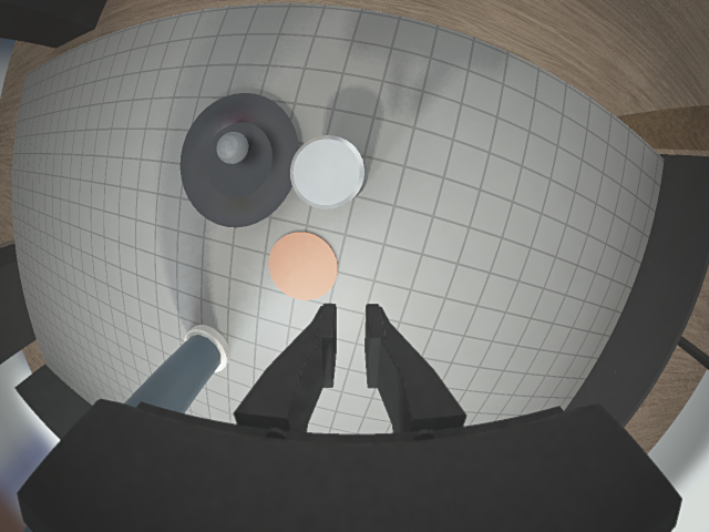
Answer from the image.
Prompt: Depth of the plate at pixel (248,178) from the viewer, in cm?
Response: The distance between the lens and the plate at pixel (248,178) is 35.1 centimetres.

Prompt: depth of the ball at pixel (232,147)
(in cm)
Response: The camera is separated from the ball at pixel (232,147) by 30.1 centimetres.

Prompt: Which of the two, the can at pixel (328,172) or pixel (88,172), is further from the camera?
Response: Depth comparison of the can at pixel (328,172) and pixel (88,172): the farther is pixel (88,172).

Prompt: I'd like the distance from the camera to the coaster at pixel (302,265). (in cm)
Response: The camera's distance to the coaster at pixel (302,265) comes out to 38.2 centimetres.

Prompt: From where this photo was taken, how far away is pixel (59,302), in cm?
Response: The distance from the camera to pixel (59,302) is 47.6 centimetres.

